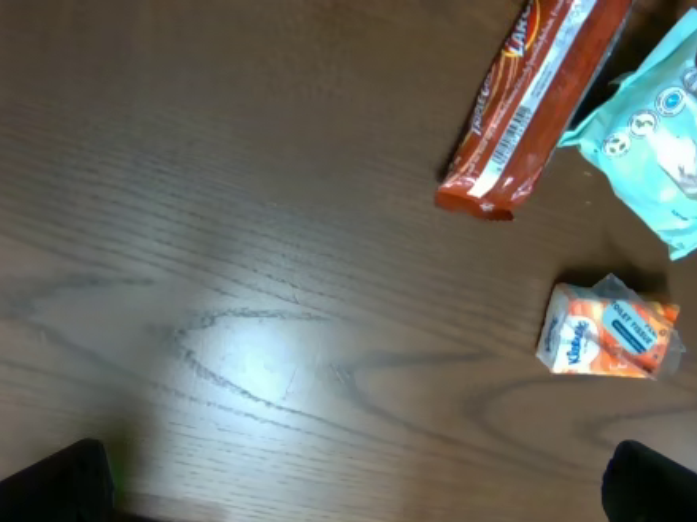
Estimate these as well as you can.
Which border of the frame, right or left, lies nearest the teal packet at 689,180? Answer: right
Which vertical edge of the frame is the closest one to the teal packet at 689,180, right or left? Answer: right
